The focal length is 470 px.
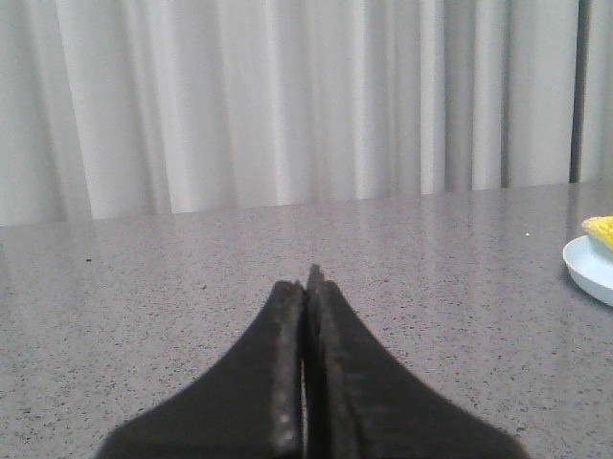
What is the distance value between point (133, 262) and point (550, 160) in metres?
0.65

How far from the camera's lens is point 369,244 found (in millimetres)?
543

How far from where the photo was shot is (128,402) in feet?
0.96

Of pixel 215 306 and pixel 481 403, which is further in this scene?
pixel 215 306

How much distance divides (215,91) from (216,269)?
350 millimetres

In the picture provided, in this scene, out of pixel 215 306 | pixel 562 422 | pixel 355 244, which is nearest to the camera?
pixel 562 422

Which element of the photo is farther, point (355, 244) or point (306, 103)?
point (306, 103)

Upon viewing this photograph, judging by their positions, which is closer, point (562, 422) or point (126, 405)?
point (562, 422)

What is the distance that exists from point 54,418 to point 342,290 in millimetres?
238

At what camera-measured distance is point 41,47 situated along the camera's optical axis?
2.401ft

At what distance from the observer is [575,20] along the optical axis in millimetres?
720

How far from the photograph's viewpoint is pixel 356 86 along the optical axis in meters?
0.73

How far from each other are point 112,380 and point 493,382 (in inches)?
9.61

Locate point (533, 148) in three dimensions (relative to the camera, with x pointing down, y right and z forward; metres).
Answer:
(-0.097, 0.369, 0.774)

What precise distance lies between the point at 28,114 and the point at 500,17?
0.75 metres

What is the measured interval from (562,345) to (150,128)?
2.138 ft

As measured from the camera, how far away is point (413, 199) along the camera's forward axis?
2.437 feet

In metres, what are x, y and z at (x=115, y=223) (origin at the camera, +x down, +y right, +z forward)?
(0.024, -0.300, 0.738)

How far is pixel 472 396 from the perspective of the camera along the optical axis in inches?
10.73

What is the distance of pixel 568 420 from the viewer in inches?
9.77

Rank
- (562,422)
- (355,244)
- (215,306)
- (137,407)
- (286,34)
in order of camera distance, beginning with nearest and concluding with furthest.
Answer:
(562,422), (137,407), (215,306), (355,244), (286,34)

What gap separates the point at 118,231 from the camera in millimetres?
685

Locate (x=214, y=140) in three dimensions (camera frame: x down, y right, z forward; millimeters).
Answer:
(-110, -150, 757)
